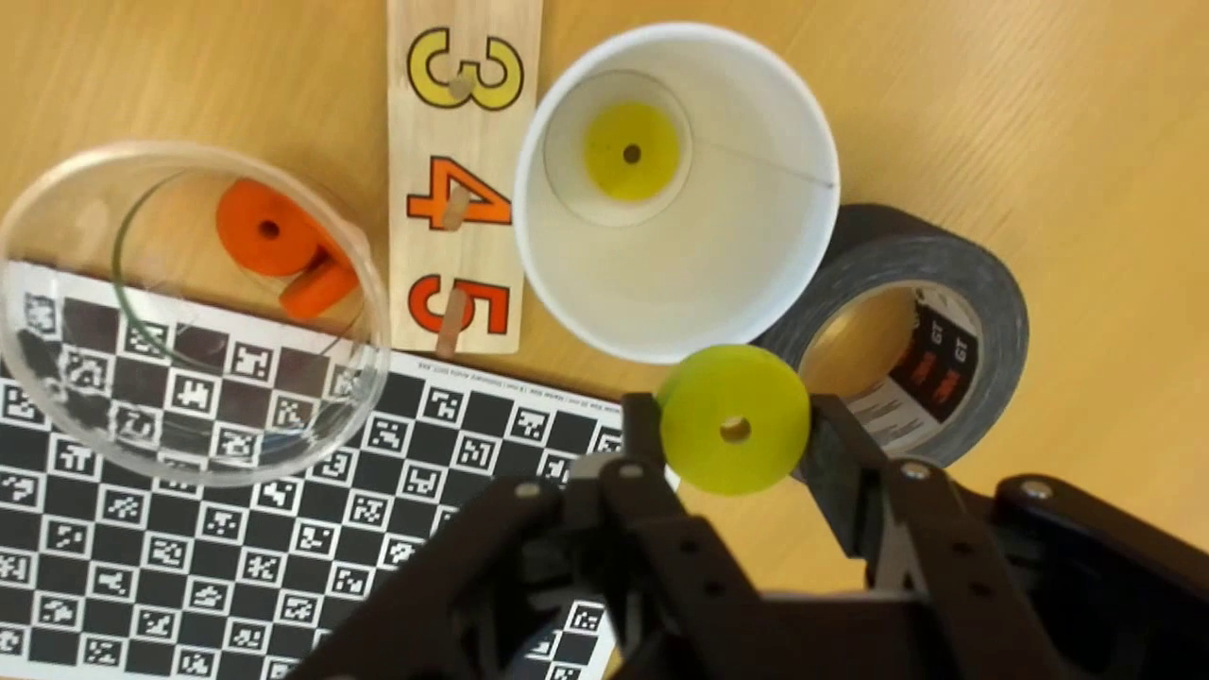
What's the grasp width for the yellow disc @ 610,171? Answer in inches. From the image, the width of the yellow disc @ 610,171 is estimated at 1.5 inches.
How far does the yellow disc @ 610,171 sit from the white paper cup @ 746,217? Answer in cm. The actual distance between the white paper cup @ 746,217 and the yellow disc @ 610,171 is close to 6.8 centimeters.
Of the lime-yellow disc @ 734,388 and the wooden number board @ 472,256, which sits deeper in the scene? Between the lime-yellow disc @ 734,388 and the wooden number board @ 472,256, the greater distance from the camera belongs to the wooden number board.
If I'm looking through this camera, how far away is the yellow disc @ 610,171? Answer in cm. The distance between the lens and the yellow disc @ 610,171 is 27.6 centimeters.
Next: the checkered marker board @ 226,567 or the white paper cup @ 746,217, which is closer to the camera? Comparing the checkered marker board @ 226,567 and the white paper cup @ 746,217, the smaller distance from the camera belongs to the white paper cup.
